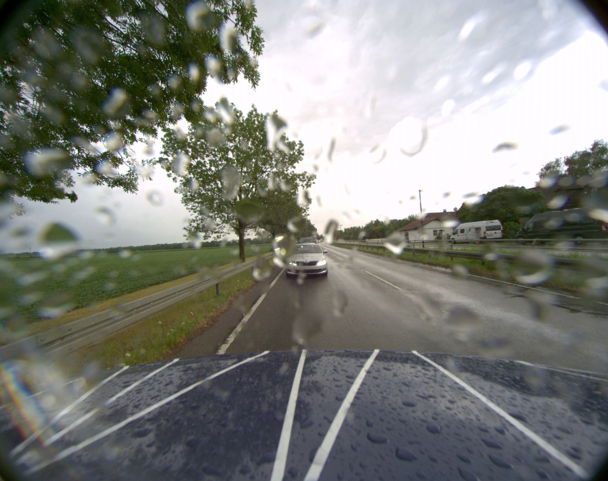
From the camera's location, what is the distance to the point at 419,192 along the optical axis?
58.2 ft

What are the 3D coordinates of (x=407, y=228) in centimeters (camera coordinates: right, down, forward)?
(2194, -306, 4586)

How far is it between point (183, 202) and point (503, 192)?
34833 mm

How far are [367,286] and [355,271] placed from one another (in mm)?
3507

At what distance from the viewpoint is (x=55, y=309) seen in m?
10.1

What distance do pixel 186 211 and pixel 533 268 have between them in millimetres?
21352

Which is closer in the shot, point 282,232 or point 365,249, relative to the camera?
point 365,249

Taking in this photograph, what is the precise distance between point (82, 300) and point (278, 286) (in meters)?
11.6

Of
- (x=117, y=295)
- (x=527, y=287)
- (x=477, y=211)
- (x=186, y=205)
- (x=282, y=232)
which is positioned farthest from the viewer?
(x=282, y=232)

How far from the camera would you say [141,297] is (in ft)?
38.1

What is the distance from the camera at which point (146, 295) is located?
12.1 m

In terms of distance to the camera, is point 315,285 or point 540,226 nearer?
point 315,285

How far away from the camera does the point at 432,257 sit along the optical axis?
1461cm

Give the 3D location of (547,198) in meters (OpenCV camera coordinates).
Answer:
(34.22, -6.27, 30.11)

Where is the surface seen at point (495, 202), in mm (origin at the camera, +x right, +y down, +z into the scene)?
(23123, -4879, 25884)

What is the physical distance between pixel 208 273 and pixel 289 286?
14100 mm

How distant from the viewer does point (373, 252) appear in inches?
888

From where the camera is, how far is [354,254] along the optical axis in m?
21.5

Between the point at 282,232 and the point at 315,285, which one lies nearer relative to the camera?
the point at 315,285

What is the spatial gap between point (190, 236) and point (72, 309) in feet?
29.1

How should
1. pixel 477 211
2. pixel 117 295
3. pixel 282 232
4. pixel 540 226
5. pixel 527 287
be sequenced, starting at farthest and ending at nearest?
pixel 282 232 → pixel 477 211 → pixel 540 226 → pixel 117 295 → pixel 527 287

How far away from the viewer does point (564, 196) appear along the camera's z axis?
27482 millimetres

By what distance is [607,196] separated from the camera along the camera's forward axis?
23234 millimetres
